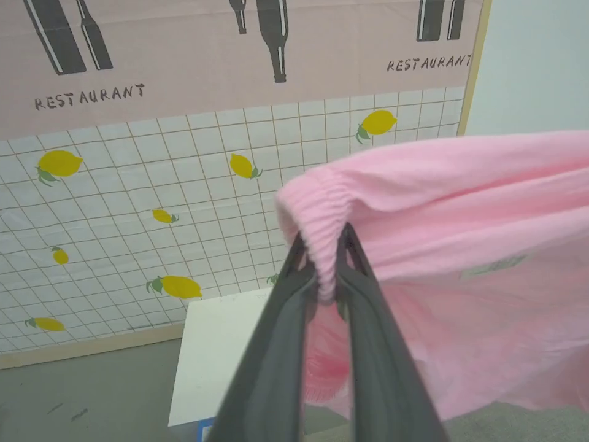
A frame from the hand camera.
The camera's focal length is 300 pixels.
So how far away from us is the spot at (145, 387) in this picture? ~0.773 m.
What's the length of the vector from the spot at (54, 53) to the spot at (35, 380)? ~0.837 m.
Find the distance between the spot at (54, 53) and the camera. ~0.441 m.
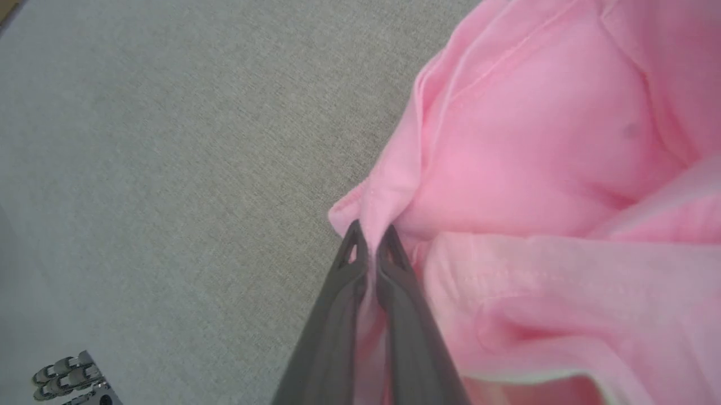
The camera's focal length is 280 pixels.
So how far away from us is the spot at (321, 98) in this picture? ~0.147 m.
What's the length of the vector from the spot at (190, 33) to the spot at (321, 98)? ~0.112 m.
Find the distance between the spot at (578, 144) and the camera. ~0.123 m.
